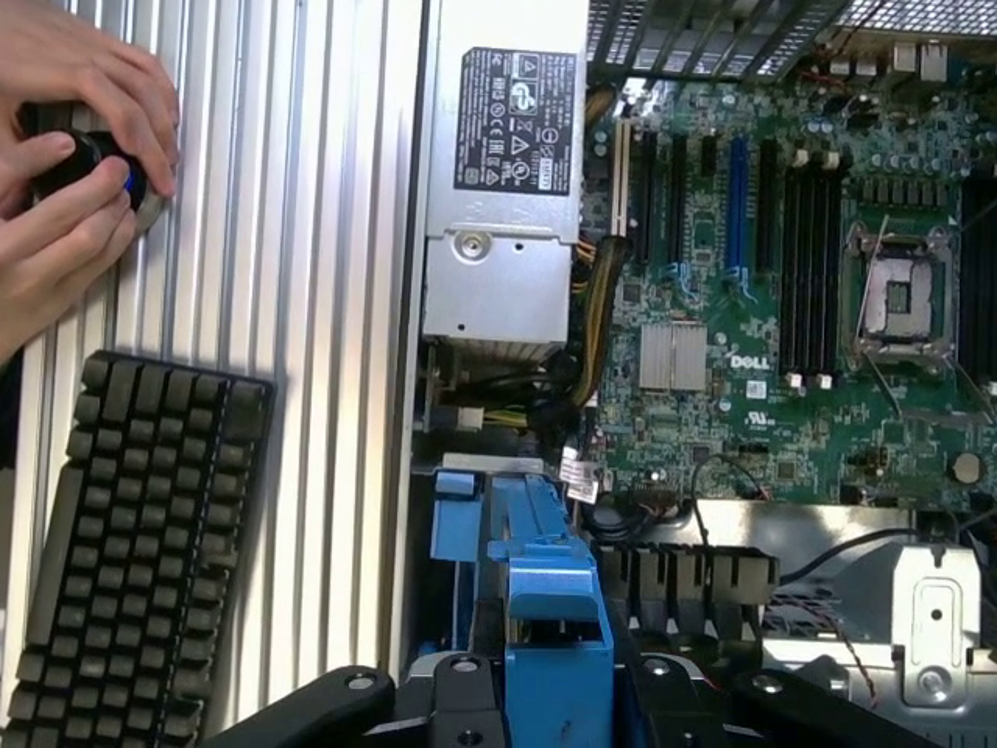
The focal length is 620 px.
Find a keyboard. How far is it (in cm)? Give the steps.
Pixel: (134, 561)
Edge pixels: (45, 544), (229, 585)
Apparent size = sqrt((229 - 45)**2 + (585 - 544)**2) = 189 px
Actual size ~ 11.7 cm
Depth = focal length * actual size / apparent size = 620 * 11.7 / 189 = 38.4 cm
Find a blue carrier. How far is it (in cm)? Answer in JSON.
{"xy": [547, 610], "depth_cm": 12.3}
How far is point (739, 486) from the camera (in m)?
0.404
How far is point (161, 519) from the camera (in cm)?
38.5
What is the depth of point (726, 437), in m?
0.406
